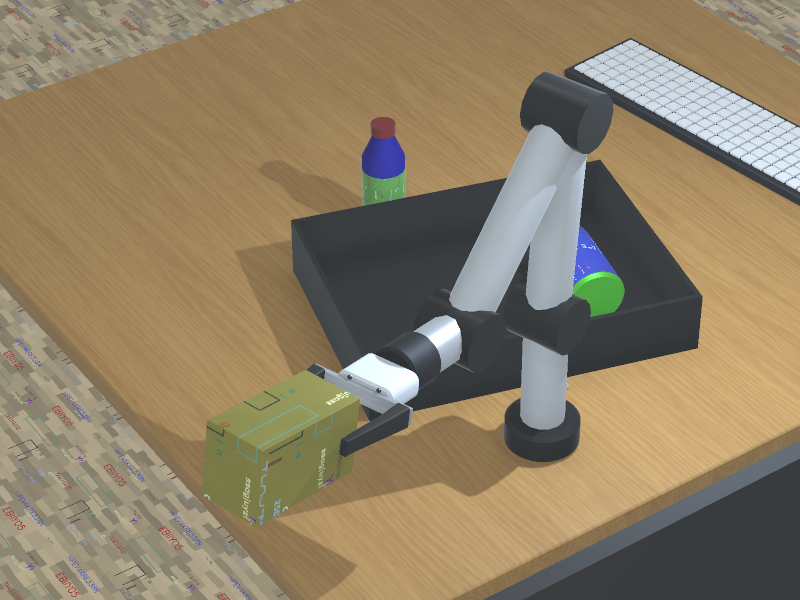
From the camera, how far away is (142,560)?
3229 millimetres

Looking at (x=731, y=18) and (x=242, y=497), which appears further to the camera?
(x=731, y=18)

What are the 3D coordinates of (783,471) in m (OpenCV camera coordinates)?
(0.366, 0.164, 2.097)

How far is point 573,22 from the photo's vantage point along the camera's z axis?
314.8cm

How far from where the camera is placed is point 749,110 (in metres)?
2.93

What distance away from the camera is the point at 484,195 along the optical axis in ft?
8.83

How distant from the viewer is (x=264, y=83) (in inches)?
118.89

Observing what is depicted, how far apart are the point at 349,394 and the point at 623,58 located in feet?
3.85

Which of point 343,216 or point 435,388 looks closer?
point 435,388

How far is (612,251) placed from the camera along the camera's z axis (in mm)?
2694

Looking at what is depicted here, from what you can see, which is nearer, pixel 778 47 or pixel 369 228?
pixel 369 228

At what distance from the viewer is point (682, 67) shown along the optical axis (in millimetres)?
3014

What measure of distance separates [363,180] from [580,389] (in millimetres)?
404

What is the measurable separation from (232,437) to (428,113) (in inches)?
43.90

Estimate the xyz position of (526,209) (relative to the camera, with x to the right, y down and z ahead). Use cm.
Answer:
(12.5, -8.9, 216.6)

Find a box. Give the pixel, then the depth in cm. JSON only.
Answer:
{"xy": [278, 447], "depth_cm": 191.8}

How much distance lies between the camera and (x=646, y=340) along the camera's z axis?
2.51 meters

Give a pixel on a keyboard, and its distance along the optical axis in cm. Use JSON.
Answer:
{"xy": [698, 113], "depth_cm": 292.0}

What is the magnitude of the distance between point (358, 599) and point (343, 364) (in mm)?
370
